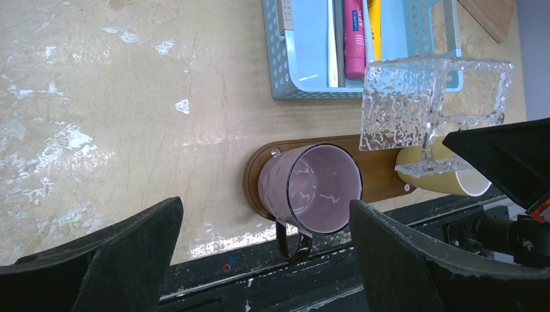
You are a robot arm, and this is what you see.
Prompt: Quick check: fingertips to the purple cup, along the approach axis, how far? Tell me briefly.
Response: 0.13 meters along the approach axis.

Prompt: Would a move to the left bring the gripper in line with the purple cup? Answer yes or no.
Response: no

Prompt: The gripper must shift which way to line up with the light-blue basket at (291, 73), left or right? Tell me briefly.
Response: Right for the light-blue basket.

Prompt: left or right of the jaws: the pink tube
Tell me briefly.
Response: right

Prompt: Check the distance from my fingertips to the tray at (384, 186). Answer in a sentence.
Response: That's about 0.32 meters.

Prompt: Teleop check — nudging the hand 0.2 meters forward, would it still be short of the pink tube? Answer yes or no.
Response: yes

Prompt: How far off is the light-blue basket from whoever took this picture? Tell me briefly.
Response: 0.29 meters.

